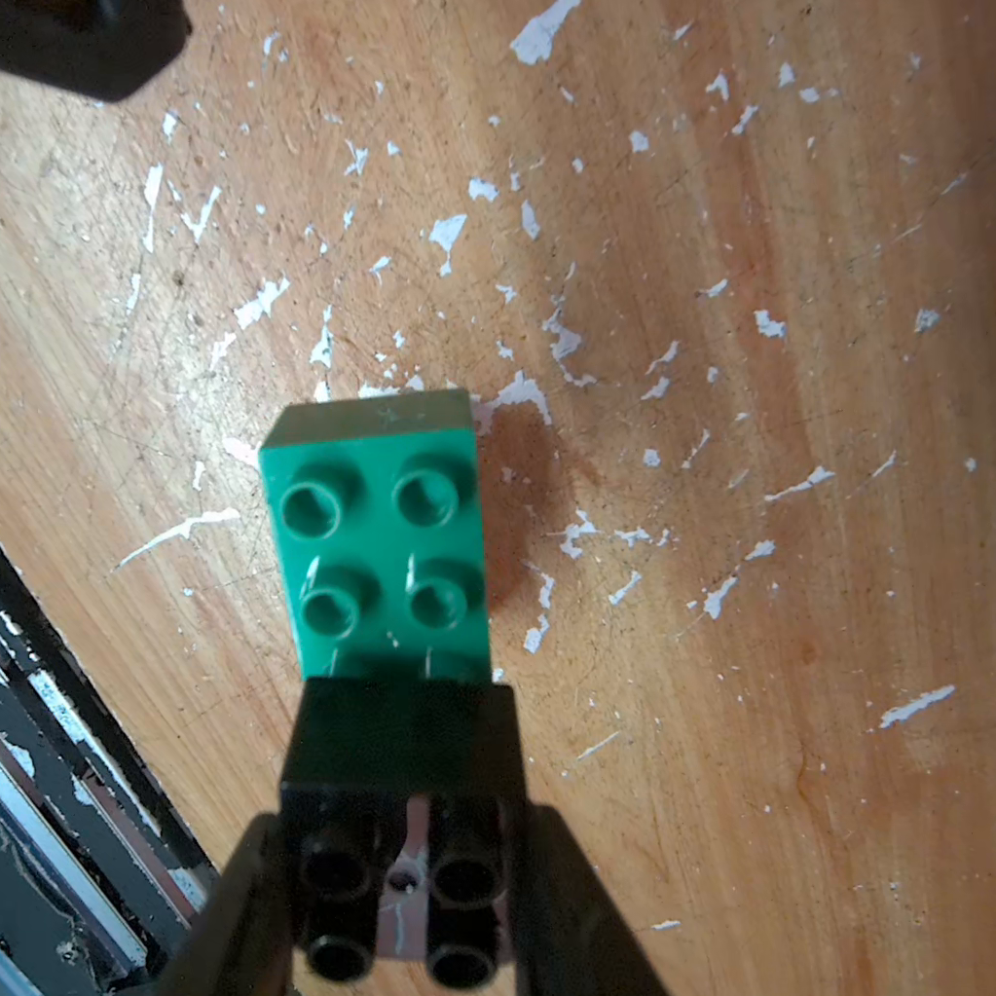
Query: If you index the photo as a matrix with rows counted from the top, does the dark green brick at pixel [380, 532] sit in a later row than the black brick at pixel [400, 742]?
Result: no
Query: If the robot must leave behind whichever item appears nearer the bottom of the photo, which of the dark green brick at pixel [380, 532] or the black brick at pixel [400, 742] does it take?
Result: the dark green brick
